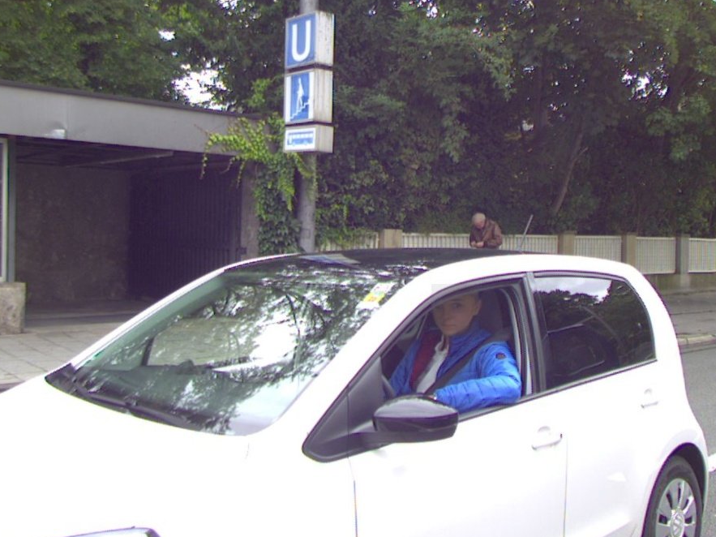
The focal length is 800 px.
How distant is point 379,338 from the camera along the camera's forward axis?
438cm

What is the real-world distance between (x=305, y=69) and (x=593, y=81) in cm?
596

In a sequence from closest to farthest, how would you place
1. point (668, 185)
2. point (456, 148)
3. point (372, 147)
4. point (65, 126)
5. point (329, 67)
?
point (65, 126), point (329, 67), point (372, 147), point (456, 148), point (668, 185)

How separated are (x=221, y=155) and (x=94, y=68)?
10.2 feet

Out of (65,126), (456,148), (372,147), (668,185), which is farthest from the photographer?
(668,185)

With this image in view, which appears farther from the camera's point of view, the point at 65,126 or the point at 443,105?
the point at 443,105

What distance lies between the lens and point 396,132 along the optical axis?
1367 centimetres

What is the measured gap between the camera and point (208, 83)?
43.8 ft

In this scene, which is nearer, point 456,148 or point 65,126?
point 65,126

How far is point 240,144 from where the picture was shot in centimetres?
1148

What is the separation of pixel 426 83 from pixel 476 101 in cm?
162

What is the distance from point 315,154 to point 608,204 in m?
10.9

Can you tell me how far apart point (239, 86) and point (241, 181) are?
5.12 ft

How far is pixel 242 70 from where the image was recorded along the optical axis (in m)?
12.5

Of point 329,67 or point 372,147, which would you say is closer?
point 329,67

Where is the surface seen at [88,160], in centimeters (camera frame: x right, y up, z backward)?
(-461, 178, -1348)

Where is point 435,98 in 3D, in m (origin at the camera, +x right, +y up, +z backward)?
(1.31, 2.80, -13.78)

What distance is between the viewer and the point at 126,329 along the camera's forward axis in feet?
10.8

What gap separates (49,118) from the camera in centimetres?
961

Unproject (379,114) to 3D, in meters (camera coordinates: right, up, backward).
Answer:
(0.34, 2.40, -12.99)

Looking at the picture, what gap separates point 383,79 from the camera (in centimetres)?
1313

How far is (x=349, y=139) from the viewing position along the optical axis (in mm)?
13159

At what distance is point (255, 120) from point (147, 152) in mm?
1759
